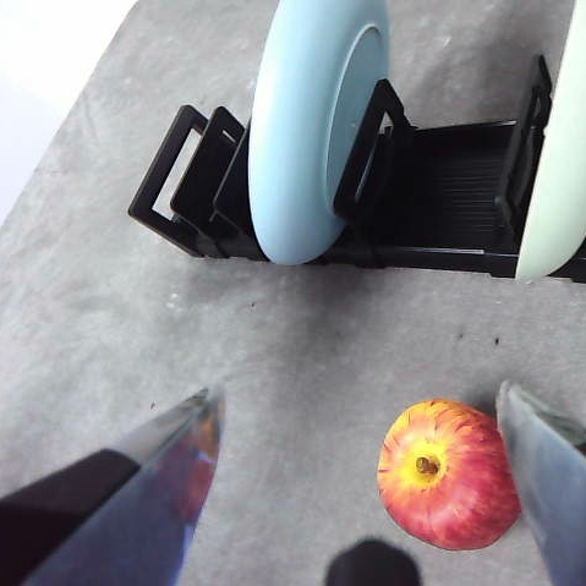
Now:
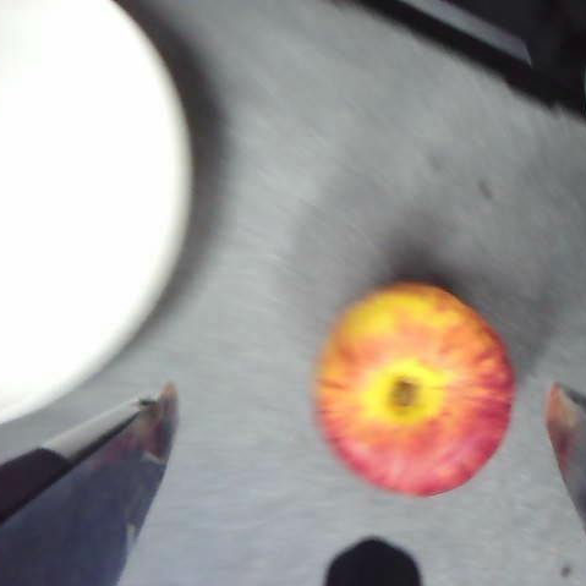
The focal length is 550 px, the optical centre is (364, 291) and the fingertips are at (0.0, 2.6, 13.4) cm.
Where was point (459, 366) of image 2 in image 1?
[447, 434]
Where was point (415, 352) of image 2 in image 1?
[422, 434]
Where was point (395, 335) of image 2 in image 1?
[410, 426]
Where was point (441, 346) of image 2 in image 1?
[434, 425]
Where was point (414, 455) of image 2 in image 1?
[435, 502]
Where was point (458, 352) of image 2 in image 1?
[445, 426]
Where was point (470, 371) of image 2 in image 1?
[455, 435]
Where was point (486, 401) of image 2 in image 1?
[469, 453]
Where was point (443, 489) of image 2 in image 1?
[462, 531]
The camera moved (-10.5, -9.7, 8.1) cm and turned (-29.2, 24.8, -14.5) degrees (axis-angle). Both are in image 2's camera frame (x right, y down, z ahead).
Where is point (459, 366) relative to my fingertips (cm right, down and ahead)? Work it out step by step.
Same point in image 1: (447, 434)
Lens distortion: small
With the camera's turn undone = (447, 434) rotated by (29.2, -24.8, 14.5) degrees = (198, 130)
Shift in x = 198 − 459 = -261 px
Pixels from centre = 198 − 364 = -166 px
Depth = (focal length × move right − pixels from centre × move ahead) / shift = (550 × (-10.5) − (-166) × 8.1) / (-261) = (-5775 − (-1344.6)) / (-261) = -4430.4 / (-261) = 17.0 cm
Right of the camera = (x − centre x) × depth / focal length = (459 − 364) × 17.0 / 550 = 2.9 cm
Down from the camera = (y − centre y) × depth / focal length = (366 − 291) × 17.0 / 550 = 2.3 cm
From the fingertips = (right, down, depth) − fingertips = (2.9, 2.3, 17.0) − (0.0, 2.6, 13.4) = (2.9, -0.3, 3.6) cm
Between the fingers? no
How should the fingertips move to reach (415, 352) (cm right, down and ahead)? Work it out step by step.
Same point in image 1: (422, 434)
Lens distortion: small
With the camera's turn undone = (422, 434) rotated by (29.2, -24.8, 14.5) degrees = (171, 124)
Shift in x = 171 − 415 = -244 px
Pixels from centre = 171 − 364 = -193 px
Depth = (focal length × move right − pixels from centre × move ahead) / shift = (550 × (-10.5) − (-193) × 8.1) / (-244) = (-5775 − (-1563.3)) / (-244) = -4211.7 / (-244) = 17.3 cm
Right of the camera = (x − centre x) × depth / focal length = (415 − 364) × 17.3 / 550 = 1.6 cm
Down from the camera = (y − centre y) × depth / focal length = (352 − 291) × 17.3 / 550 = 1.9 cm
From the fingertips = (right, down, depth) − fingertips = (1.6, 1.9, 17.3) − (0.0, 2.6, 13.4) = (1.6, -0.7, 3.9) cm
Between the fingers? no
